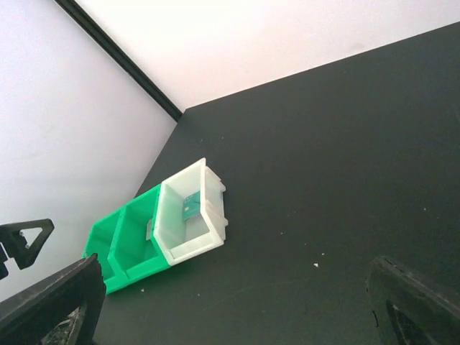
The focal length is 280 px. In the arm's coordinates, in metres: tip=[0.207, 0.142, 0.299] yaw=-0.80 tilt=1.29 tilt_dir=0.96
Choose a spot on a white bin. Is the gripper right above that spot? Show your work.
White bin: pixel (208, 241)
Where the gripper would land: below the picture
Gap right in the picture ~ -0.223 m
Gap up in the picture ~ 0.217 m
Picture right, in the arm's axes = (cos(yaw), sin(yaw)) = (cos(-0.80), sin(-0.80)) = (0.697, -0.717)
Picture up, in the arm's axes = (-sin(yaw), cos(yaw)) = (0.717, 0.697)
Move = gap right * picture right + gap up * picture up = -0.223 * (0.697, -0.717) + 0.217 * (0.717, 0.697) = (0.000, 0.311) m
Goal = tip + move = (0.207, 0.142) + (0.000, 0.311) = (0.207, 0.453) m
Distance to move = sqrt(0.000**2 + 0.311**2) = 0.311 m
Lined up (within 0.02 m)? 0.311 >= 0.02, so no
